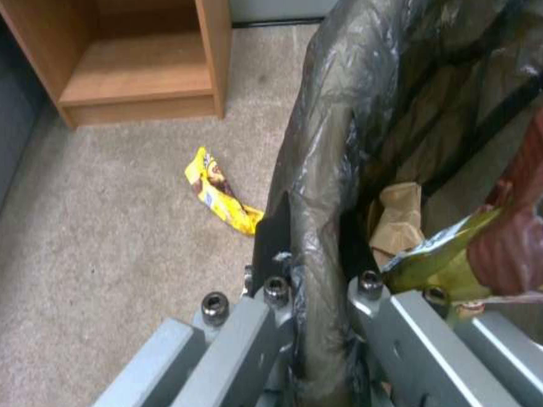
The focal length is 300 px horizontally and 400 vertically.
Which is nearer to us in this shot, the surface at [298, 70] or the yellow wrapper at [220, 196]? yellow wrapper at [220, 196]
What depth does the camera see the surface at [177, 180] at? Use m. 0.658
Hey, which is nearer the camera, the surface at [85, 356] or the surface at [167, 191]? surface at [85, 356]
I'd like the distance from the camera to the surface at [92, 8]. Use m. 0.837
